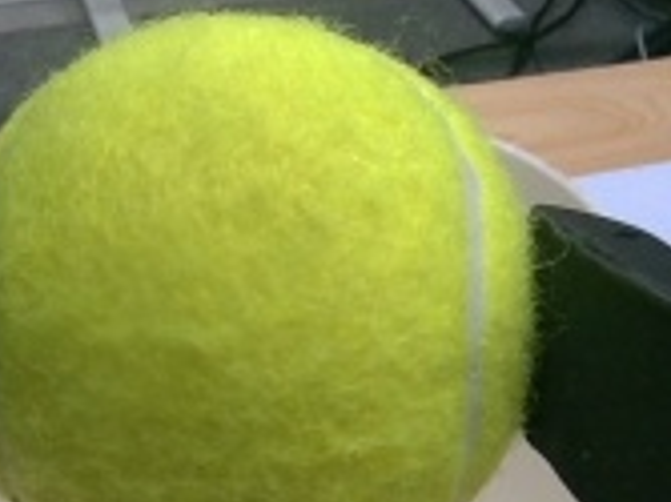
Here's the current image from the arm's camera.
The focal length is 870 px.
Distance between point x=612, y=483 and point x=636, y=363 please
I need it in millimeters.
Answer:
13 mm
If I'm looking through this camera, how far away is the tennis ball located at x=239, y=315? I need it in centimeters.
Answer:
8.1 cm
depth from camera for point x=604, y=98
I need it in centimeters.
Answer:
52.6 cm
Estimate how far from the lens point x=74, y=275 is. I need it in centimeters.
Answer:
8.2 cm
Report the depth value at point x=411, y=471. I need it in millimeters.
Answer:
89 mm
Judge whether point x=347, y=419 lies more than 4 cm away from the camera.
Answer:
Yes
